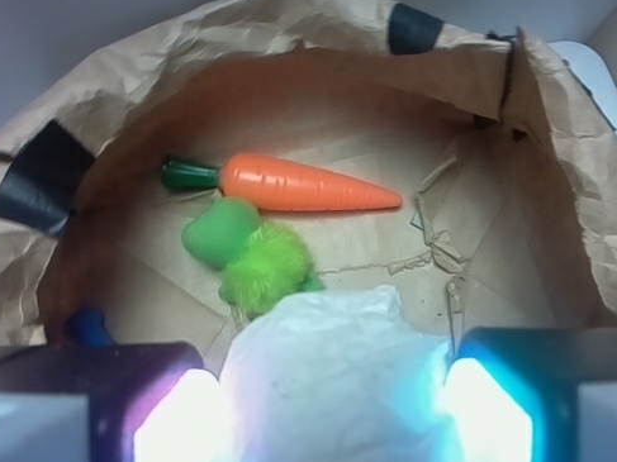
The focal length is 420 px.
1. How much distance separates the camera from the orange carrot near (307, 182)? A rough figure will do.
25 centimetres
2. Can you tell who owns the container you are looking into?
No, I can't tell who owns it from this photo.
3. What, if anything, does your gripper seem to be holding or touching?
My gripper seems to be holding a crumpled white item between its fingers.
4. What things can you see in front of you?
I can see an orange carrot with a green top, a fuzzy green item, a smooth green item, a crumpled white item and a small blue item, all in an open brown paper bag held by black clips.
